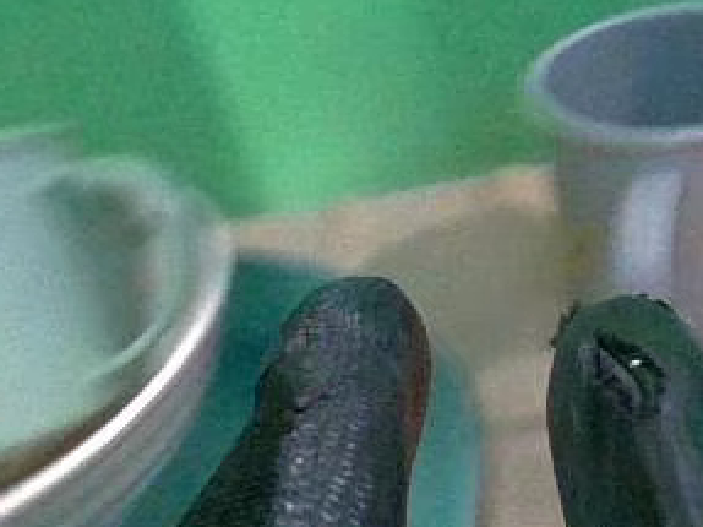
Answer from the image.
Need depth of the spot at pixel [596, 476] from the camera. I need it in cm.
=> 7.8
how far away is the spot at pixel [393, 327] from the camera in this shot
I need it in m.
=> 0.086
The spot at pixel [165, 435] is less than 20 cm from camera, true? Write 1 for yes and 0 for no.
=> 0
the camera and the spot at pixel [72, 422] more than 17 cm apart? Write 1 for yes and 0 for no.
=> 1
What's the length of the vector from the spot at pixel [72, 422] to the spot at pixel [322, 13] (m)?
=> 0.189
